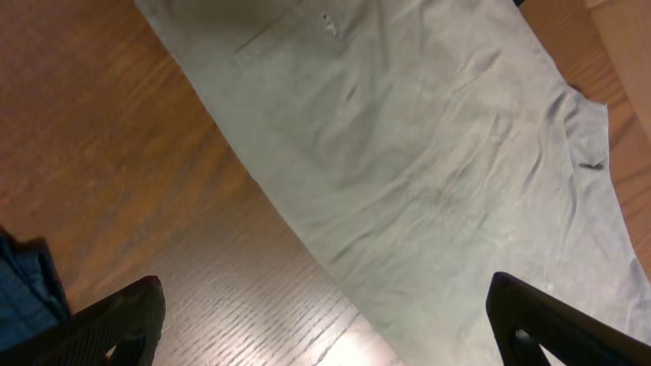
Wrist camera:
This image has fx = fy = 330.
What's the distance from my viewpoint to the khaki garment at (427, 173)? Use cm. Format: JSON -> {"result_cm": 26.9}
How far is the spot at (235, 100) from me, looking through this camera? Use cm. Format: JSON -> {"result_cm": 22.9}
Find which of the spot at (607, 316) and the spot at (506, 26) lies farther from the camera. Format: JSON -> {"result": "spot at (607, 316)"}
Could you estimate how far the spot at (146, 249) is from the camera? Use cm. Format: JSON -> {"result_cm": 24.8}
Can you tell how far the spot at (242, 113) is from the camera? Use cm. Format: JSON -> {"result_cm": 23.2}
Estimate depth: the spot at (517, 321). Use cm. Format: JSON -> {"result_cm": 7.8}
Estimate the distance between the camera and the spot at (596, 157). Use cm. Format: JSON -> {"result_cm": 31.7}
